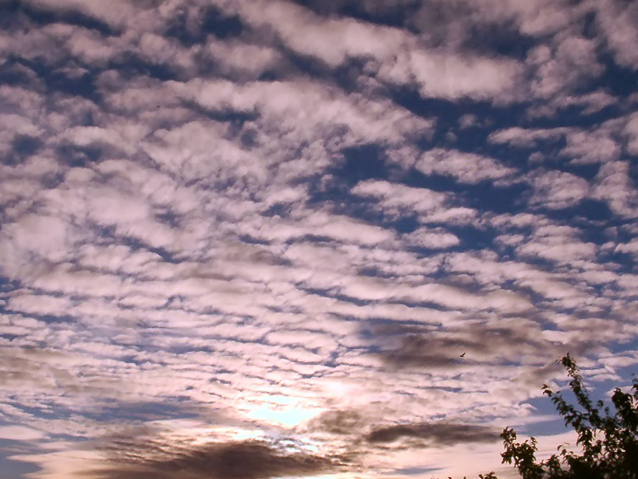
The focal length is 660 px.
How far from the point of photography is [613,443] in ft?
56.9

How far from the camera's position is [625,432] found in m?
17.3

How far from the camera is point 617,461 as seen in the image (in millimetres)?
16820

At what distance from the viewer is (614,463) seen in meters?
17.0

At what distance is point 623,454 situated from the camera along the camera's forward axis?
16.9 metres
